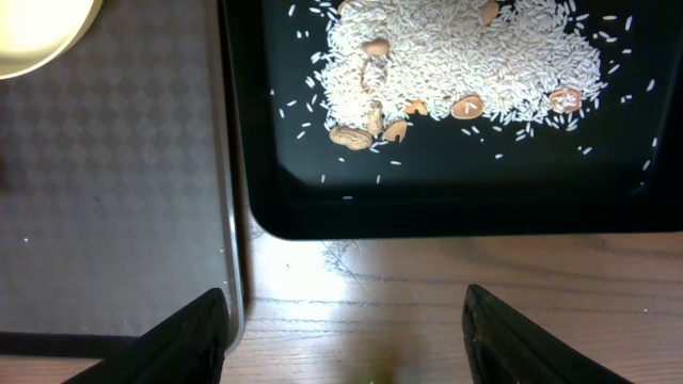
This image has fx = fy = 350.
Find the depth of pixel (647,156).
approximately 223mm
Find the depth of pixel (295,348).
approximately 287mm
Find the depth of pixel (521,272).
approximately 255mm
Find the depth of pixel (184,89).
approximately 224mm
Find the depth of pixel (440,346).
approximately 280mm
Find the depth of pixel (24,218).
approximately 258mm
